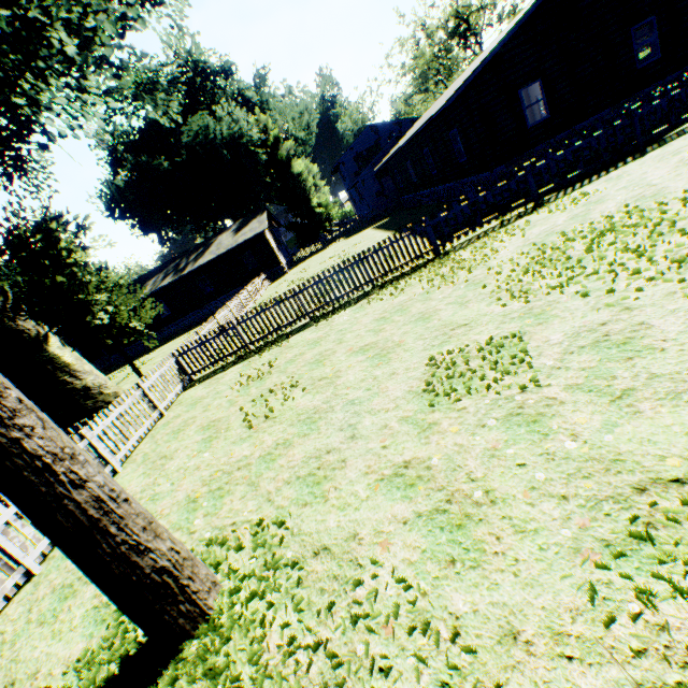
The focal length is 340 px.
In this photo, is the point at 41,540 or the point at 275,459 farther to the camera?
the point at 41,540

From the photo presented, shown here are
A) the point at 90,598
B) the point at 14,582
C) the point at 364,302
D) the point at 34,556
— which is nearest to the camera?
the point at 90,598

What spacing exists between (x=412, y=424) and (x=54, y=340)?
17.2m

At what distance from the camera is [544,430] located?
3.45 metres

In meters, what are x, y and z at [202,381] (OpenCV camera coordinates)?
(-4.96, 1.30, 12.07)

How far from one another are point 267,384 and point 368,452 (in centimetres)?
470

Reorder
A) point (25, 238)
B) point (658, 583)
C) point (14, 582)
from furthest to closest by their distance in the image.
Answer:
point (25, 238), point (14, 582), point (658, 583)

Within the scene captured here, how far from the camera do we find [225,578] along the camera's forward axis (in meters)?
3.71

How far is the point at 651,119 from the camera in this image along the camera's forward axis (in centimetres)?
1080

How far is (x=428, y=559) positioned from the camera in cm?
288

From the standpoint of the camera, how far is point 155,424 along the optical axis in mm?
10234

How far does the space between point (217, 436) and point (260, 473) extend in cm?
241

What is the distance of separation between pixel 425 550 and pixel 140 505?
107 inches

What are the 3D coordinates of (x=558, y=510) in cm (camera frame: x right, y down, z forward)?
(170, 132, 273)

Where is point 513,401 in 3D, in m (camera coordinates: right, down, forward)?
(1.97, 0.67, 4.00)

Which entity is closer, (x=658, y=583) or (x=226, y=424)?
(x=658, y=583)

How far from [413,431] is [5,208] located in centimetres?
1512

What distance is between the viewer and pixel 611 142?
35.9 feet

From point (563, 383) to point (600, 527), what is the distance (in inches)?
69.2

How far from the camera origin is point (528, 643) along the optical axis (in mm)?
2135

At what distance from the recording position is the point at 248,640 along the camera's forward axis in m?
3.02

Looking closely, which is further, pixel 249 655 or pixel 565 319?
pixel 565 319

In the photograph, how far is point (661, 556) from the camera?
2.13 meters
